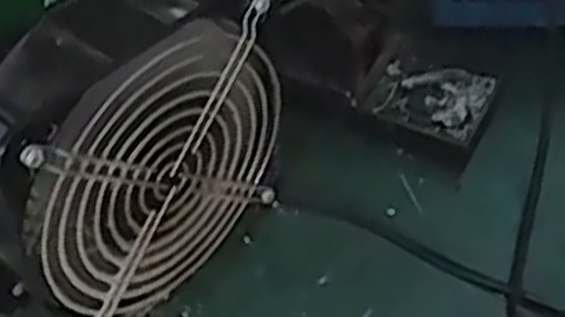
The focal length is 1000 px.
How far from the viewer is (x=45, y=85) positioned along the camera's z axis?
355mm

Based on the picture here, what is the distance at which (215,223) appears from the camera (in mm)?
458

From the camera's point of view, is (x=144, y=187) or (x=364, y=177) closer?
(x=144, y=187)

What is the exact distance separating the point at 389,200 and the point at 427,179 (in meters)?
0.03

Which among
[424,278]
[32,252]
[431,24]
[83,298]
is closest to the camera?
[32,252]

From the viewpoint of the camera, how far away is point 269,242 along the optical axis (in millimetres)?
483

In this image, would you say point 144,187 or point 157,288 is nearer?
point 144,187

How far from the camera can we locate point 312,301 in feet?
1.53

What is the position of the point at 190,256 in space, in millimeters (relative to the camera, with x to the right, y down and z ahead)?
(-42, 45, 458)

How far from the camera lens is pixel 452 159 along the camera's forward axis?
509 millimetres

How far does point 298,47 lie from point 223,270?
119mm

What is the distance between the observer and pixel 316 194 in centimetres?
49.4

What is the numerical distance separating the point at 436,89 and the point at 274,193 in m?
0.11

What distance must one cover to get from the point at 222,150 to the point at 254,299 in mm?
80

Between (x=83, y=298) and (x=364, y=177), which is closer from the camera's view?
(x=83, y=298)

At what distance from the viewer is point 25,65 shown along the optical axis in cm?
36.5

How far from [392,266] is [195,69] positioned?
147mm

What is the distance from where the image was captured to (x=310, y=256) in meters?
0.48

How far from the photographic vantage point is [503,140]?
0.51 metres

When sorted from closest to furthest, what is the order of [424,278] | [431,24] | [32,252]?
[32,252], [424,278], [431,24]

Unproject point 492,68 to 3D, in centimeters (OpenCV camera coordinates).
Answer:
(11.3, -4.9, 53.8)

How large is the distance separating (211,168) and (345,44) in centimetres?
10.4

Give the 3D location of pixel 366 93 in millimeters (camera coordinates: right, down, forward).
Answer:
(42, -33, 503)
